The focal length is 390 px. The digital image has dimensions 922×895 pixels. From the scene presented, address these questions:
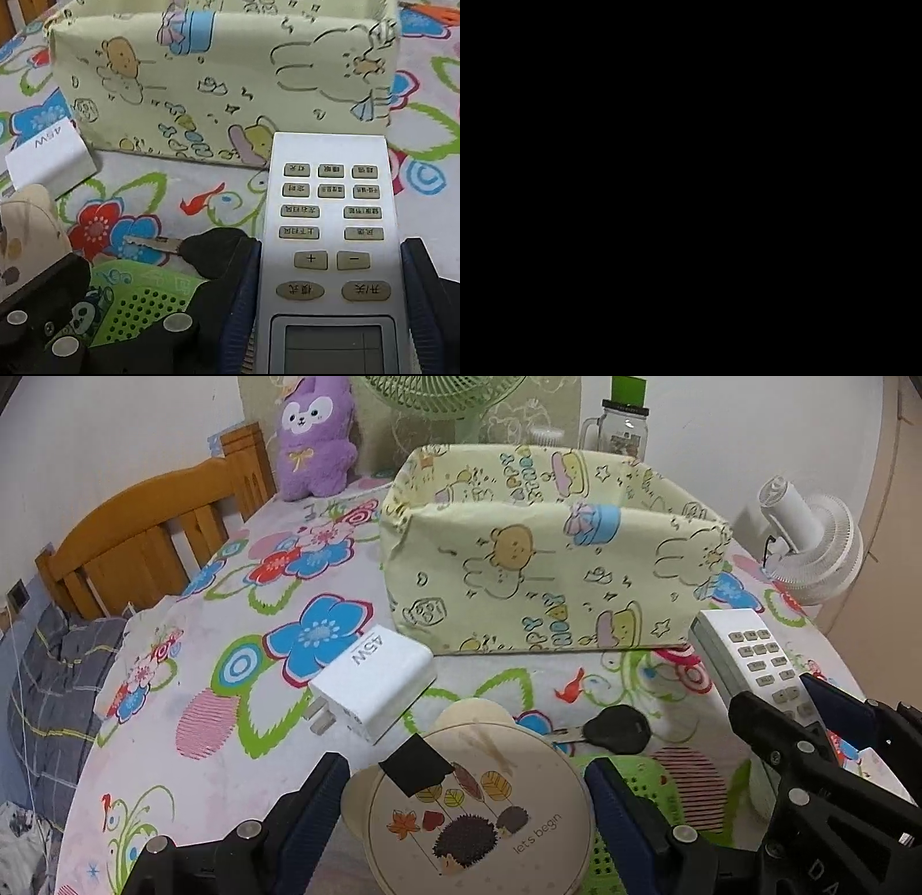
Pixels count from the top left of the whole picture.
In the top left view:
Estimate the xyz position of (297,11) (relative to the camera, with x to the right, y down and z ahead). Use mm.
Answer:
(50, -141, 286)

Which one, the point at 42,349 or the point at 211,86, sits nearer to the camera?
the point at 42,349

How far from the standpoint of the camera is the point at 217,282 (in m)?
0.101

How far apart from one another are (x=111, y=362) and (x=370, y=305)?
7.1cm

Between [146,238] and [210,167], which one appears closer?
[146,238]

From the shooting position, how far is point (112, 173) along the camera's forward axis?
250 mm

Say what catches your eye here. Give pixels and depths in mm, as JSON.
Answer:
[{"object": "white remote control", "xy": [334, 305], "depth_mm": 104}, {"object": "yellow fabric box", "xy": [221, 61], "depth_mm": 176}]

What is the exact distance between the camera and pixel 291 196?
12.8 centimetres

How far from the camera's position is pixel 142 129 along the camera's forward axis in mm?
231

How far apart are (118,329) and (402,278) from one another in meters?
0.128

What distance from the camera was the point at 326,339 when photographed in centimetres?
9.8

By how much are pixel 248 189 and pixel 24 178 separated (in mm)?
144

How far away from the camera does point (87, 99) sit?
0.225 meters

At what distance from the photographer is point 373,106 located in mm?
172

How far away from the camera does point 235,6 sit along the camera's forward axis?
0.300 meters

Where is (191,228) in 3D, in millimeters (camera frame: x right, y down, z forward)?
(-21, 23, 212)

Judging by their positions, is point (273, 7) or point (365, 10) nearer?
point (365, 10)
